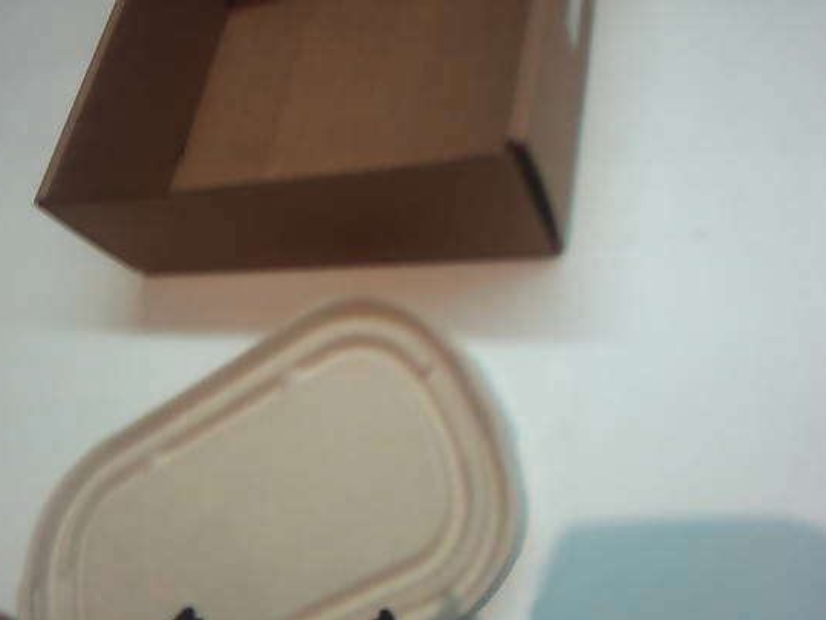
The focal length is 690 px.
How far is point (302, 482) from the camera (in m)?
0.256
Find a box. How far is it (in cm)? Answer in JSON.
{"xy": [317, 129], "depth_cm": 32.2}
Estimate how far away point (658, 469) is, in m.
0.206
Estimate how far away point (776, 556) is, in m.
0.185
